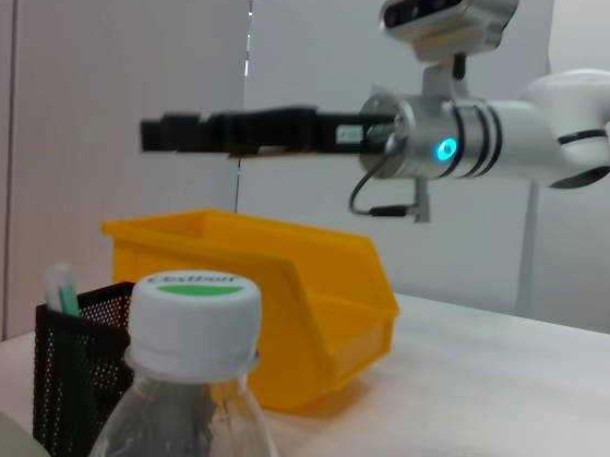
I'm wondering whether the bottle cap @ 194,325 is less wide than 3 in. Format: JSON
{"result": true}
